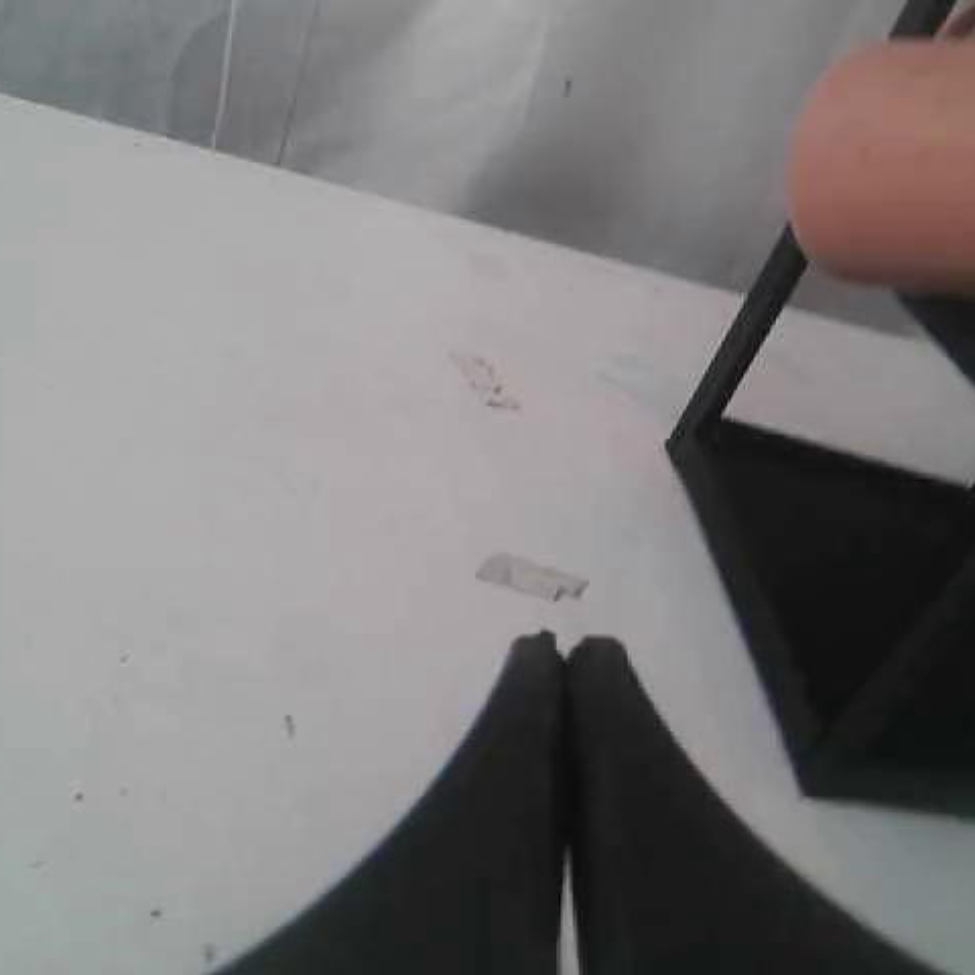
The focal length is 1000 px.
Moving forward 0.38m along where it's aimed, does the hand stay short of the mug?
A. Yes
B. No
B. No
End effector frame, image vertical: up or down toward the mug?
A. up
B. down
A. up
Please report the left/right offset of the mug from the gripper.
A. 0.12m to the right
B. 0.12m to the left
A. 0.12m to the right
